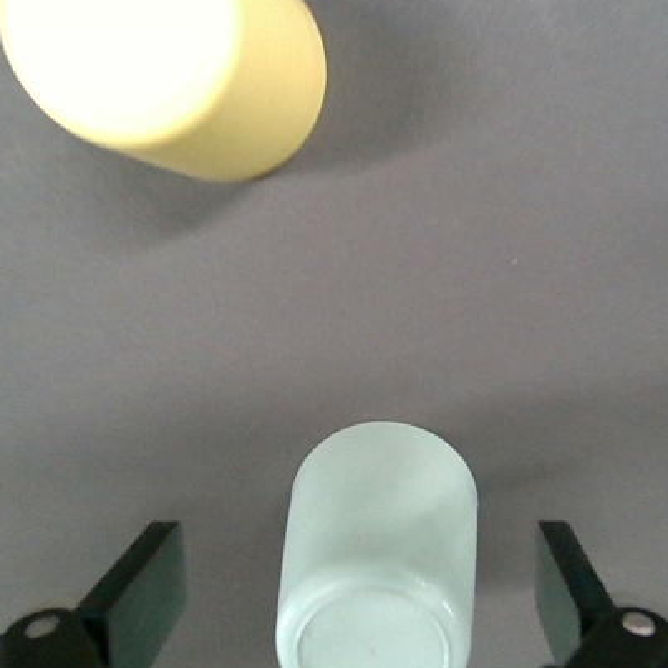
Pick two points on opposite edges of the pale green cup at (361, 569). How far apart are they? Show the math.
Actual size ≈ 6.2 cm
Edges: (283, 564), (475, 577)
Apparent size = sqrt((475 - 283)^2 + (577 - 564)^2) = 192 px
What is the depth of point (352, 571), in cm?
17.7
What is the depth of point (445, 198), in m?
0.235
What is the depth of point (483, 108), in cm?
22.7
